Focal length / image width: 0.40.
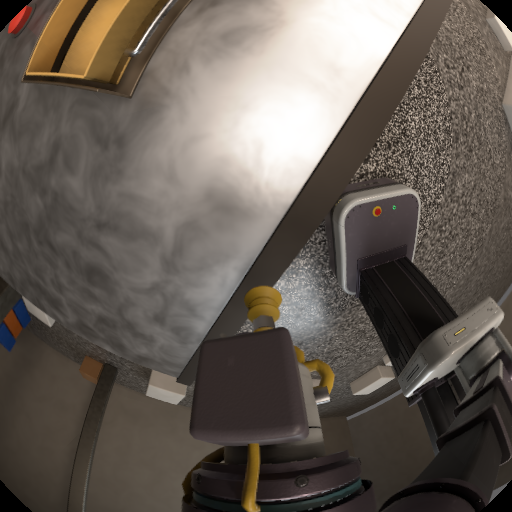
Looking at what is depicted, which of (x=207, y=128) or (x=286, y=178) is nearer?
(x=207, y=128)

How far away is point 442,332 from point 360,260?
601 millimetres

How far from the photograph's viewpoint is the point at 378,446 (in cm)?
314.8

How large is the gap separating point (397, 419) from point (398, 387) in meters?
1.43

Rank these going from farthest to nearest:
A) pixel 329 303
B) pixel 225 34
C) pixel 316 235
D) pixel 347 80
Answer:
pixel 329 303 > pixel 316 235 > pixel 347 80 > pixel 225 34

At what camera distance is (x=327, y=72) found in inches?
4.92

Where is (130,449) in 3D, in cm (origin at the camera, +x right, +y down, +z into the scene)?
(-192.0, 296.1, 168.4)

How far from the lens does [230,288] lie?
0.827 feet

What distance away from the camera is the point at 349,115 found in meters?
0.15

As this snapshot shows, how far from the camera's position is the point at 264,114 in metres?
0.15

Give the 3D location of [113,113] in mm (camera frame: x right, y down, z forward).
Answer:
(-141, -141, 133)

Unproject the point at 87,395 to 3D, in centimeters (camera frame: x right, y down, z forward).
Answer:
(-273.7, 226.6, 195.6)

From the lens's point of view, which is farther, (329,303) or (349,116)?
(329,303)

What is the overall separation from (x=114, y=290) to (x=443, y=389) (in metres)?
0.90

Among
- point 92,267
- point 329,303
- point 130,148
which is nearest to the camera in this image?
point 130,148

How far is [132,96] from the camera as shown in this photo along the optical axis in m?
0.13

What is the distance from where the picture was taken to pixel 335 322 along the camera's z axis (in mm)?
1547

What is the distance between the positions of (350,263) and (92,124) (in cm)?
101.9

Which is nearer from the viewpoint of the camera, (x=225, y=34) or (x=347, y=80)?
(x=225, y=34)

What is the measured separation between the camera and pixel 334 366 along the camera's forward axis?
2018 mm

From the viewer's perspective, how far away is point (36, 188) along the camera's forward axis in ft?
0.51

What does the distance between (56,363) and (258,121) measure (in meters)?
4.32

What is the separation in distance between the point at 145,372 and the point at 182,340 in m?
2.55
